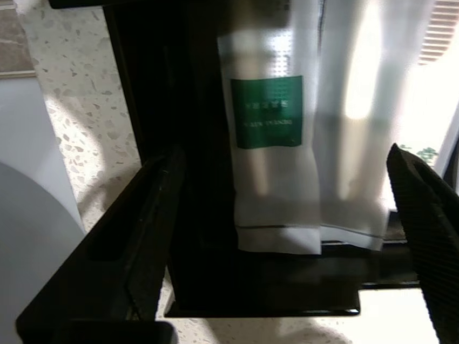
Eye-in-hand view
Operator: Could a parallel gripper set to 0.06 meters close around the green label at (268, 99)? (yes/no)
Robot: yes
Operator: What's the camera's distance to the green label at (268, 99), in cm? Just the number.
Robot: 14.0
